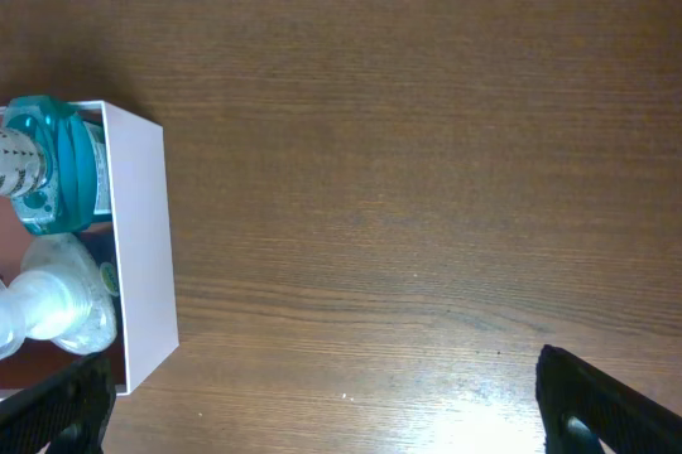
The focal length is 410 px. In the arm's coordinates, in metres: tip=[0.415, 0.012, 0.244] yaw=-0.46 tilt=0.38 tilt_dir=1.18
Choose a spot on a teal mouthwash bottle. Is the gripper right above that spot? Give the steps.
Teal mouthwash bottle: at (33, 162)
Spot straight below the gripper: (319, 253)
Error right in the image: about -0.140 m
Error up in the image: about 0.060 m
Image right, in the arm's axes = (cos(yaw), sin(yaw)) = (cos(-0.46), sin(-0.46)) = (0.896, -0.444)
Image up, in the arm's axes = (-sin(yaw), cos(yaw)) = (0.444, 0.896)
Move = error right * image right + error up * image up = -0.140 * (0.896, -0.444) + 0.060 * (0.444, 0.896) = (-0.099, 0.116) m
New position = tip + move = (0.415, 0.012) + (-0.099, 0.116) = (0.316, 0.128) m
Length of the move = sqrt((-0.099)^2 + 0.116^2) = 0.153 m
Lined up (within 0.02 m)? 0.153 >= 0.02, so no
